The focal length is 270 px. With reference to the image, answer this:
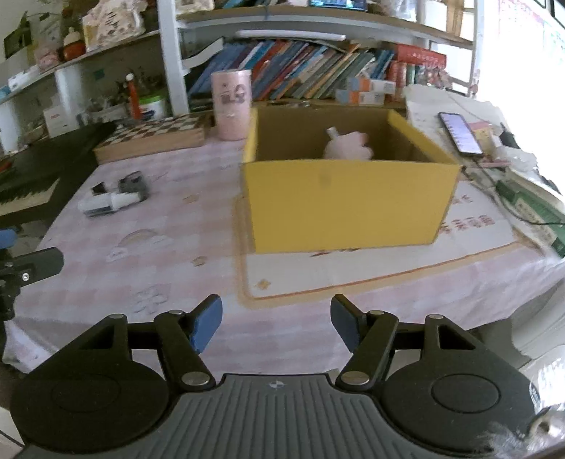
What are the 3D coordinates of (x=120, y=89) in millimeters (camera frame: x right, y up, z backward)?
(-541, 474, -705)

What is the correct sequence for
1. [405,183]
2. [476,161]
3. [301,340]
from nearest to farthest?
1. [301,340]
2. [405,183]
3. [476,161]

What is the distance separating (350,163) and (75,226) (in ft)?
1.431

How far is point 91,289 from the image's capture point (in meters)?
0.267

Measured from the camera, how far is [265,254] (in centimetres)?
31.4

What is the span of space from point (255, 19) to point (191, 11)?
0.627 feet

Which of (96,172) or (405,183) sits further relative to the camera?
(96,172)

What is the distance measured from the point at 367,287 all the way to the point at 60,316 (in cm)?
36.2

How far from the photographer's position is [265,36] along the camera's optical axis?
59.8 centimetres

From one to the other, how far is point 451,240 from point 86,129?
0.924 meters

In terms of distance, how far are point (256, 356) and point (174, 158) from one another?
1.499 ft

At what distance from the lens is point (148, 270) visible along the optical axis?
294 millimetres

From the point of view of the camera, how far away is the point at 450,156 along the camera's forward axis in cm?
26.3

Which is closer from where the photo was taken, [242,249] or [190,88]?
[242,249]

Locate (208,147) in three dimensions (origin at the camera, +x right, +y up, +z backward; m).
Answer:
(-0.163, 0.183, -0.568)

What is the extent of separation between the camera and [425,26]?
540 millimetres

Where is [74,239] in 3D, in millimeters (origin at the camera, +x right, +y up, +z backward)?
(-328, -14, -338)

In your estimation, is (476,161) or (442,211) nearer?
(442,211)

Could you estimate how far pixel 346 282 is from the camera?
28.1 centimetres

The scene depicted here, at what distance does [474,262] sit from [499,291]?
0.209ft

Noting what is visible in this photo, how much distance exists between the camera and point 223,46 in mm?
609

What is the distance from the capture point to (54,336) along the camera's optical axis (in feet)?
0.693

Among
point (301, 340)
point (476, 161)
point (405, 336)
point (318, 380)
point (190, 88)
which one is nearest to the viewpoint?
point (318, 380)
